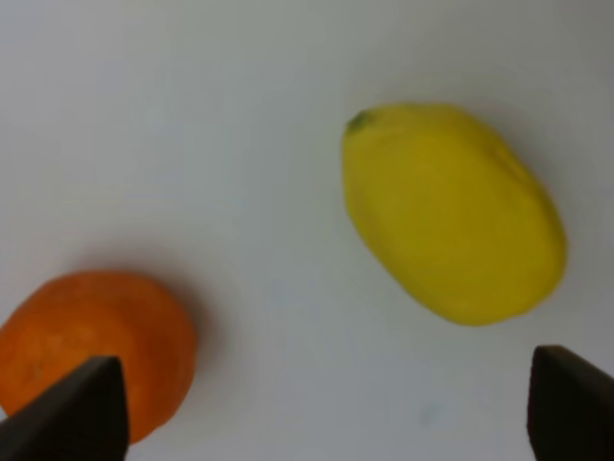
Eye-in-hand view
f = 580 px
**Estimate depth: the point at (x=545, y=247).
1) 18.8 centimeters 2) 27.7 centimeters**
1

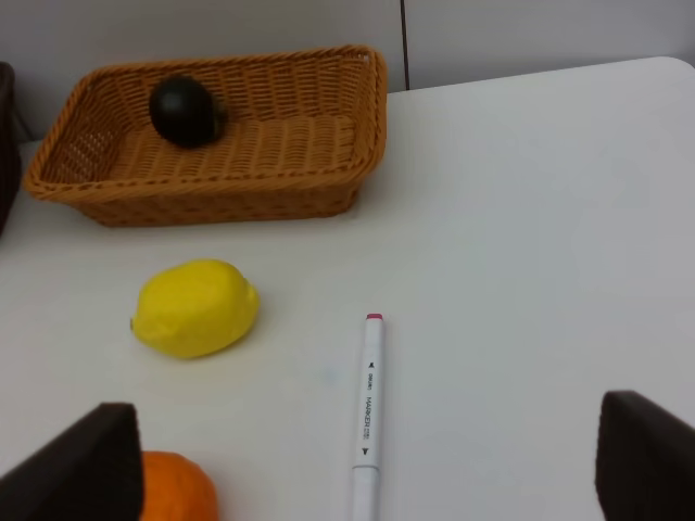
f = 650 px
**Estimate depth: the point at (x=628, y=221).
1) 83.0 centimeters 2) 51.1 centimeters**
2

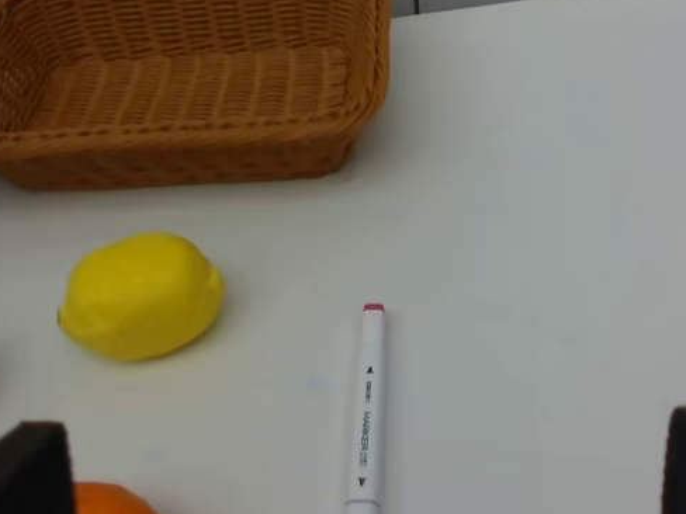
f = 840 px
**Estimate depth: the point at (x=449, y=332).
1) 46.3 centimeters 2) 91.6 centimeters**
1

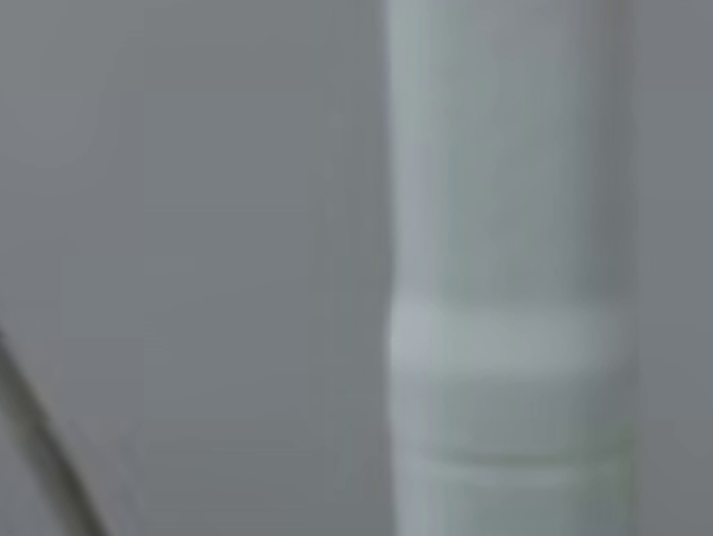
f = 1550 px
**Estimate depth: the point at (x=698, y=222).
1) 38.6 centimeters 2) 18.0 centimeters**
1

